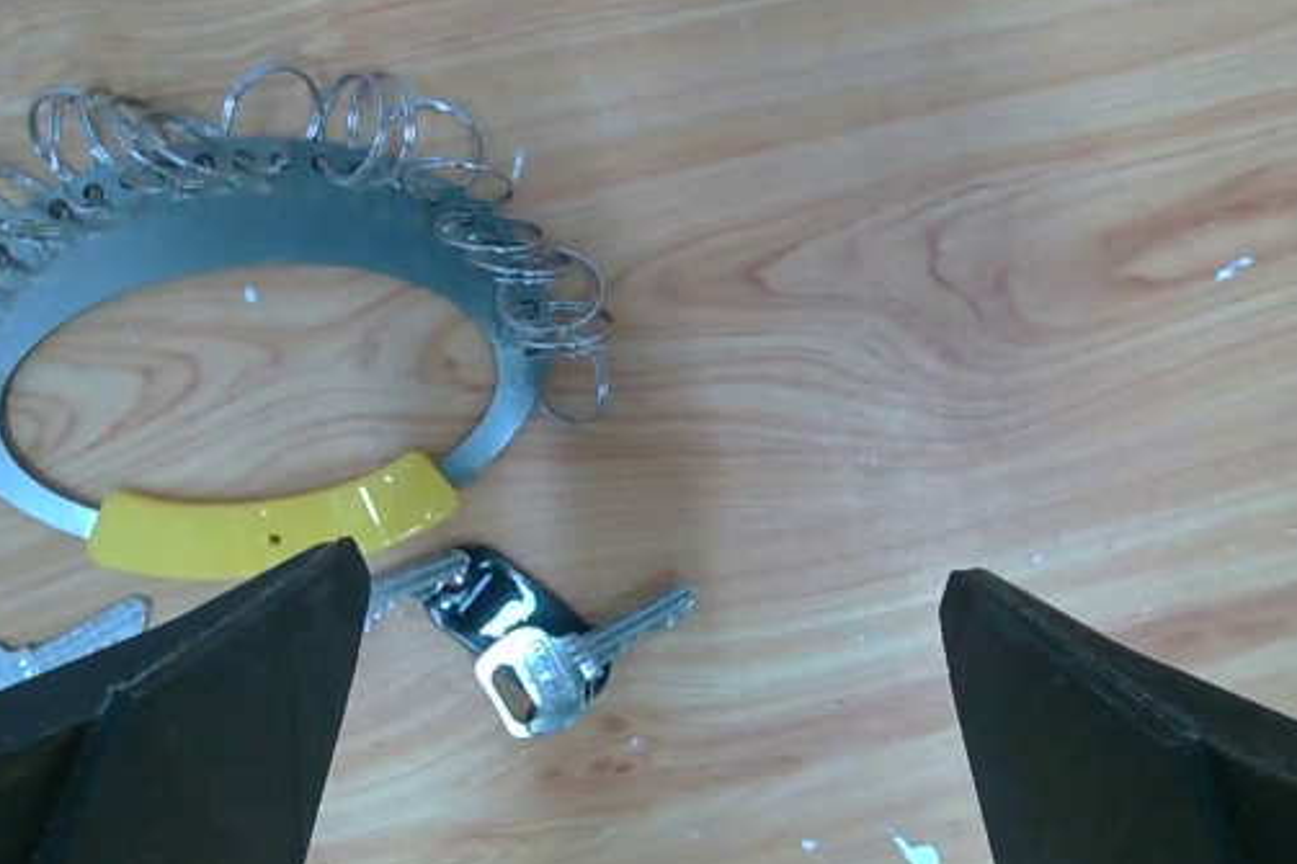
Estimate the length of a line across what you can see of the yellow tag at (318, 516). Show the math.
Real size ≈ 8.4 cm
Edges: (89, 548), (456, 497)
Size in pixels = √((456 − 89)² + (548 − 497)²) = 371 px
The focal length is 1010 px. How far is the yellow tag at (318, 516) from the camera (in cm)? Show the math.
Depth = focal length × real size / size in pixels = 1010 × 8.4 / 371 = 22.9 cm
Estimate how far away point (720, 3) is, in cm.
21.6
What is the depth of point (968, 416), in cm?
23.3
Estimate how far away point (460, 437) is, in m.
0.227
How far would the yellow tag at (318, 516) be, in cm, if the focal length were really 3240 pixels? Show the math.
Depth = focal length × real size / size in pixels = 3240 × 8.4 / 371 = 73.4 cm
